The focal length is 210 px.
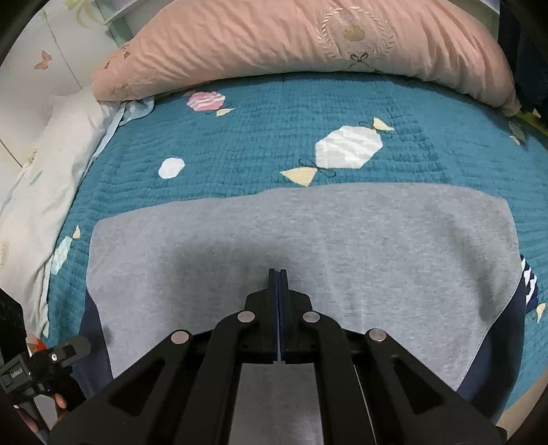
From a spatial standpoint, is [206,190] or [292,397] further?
[206,190]

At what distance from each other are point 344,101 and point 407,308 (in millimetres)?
301

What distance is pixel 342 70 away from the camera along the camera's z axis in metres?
0.301

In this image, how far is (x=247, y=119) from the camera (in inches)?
11.49

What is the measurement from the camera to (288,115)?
28.1cm

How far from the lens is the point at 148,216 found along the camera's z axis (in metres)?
0.190

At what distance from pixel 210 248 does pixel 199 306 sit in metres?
0.045

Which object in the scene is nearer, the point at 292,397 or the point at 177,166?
the point at 292,397

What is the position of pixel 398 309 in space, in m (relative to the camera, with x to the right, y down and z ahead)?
(0.085, 0.057, 0.116)

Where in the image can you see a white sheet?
(45, 178)

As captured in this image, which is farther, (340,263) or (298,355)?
(340,263)

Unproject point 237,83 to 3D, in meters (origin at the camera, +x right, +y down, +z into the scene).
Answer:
(-0.073, -0.287, 0.358)

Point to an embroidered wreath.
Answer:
[354,34]

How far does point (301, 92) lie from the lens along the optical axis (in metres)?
0.305

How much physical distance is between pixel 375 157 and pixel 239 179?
6.38 inches

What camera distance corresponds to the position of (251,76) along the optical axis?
36.1 centimetres

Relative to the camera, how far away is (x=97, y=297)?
0.519 ft

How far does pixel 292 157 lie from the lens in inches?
9.55

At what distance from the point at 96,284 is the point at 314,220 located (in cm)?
23.3
